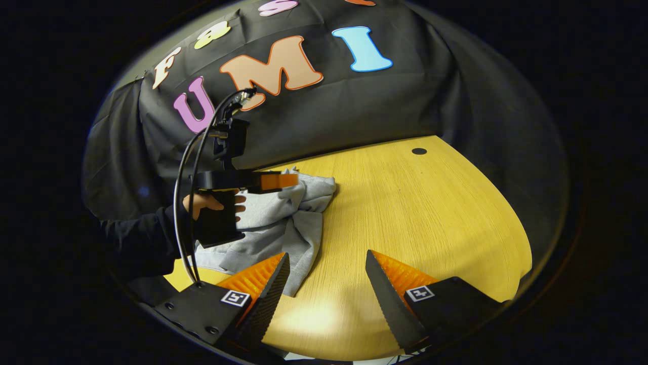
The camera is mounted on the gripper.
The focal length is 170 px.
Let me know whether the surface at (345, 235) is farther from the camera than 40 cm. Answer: no
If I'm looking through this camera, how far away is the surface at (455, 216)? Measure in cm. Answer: 23.9 cm
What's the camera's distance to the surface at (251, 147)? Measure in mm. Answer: 697 mm
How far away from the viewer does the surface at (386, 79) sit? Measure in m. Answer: 0.452 m
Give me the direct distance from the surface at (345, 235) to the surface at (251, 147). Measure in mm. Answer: 635 mm
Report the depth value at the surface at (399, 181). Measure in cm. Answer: 39.4 cm
